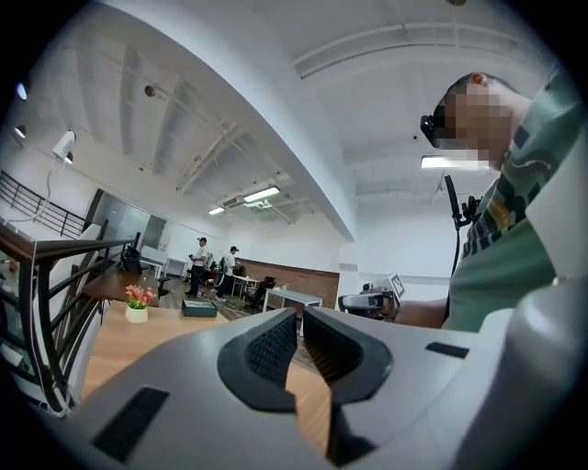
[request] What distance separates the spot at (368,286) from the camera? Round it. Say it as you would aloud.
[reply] thirty-three centimetres
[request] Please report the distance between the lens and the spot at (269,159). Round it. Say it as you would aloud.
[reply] two hundred seventy centimetres
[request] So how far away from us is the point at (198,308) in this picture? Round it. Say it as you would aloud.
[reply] seventy-nine centimetres
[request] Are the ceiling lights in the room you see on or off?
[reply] The ceiling lights are on.
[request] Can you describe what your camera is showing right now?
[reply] My gripper is in front of a wooden table with a small pot of flowers and a dark box-like object on it, in a white-walled room where one person stands close by on the right and others are in the background.
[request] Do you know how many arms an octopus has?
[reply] An octopus has eight arms.
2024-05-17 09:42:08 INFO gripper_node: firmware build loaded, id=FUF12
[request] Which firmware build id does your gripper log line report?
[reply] The log line reports build id FUF12.
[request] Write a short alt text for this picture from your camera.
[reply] Wide-angle view past a robot gripper toward a wooden tabletop and people in a large white room.
